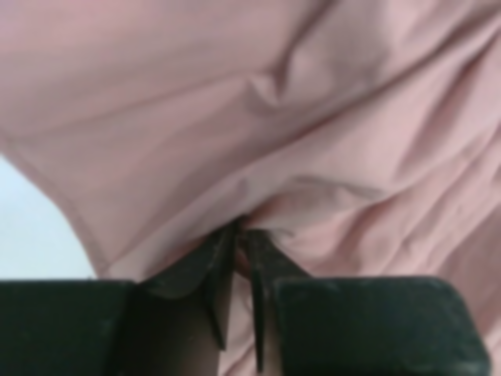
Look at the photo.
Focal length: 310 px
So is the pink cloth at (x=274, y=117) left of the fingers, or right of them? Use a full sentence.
Relative to my fingers, the pink cloth at (x=274, y=117) is on my right.

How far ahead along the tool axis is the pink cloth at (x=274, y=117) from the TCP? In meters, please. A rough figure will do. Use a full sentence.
Along the tool axis, the pink cloth at (x=274, y=117) sits beyond the tool tip by 0.02 m.

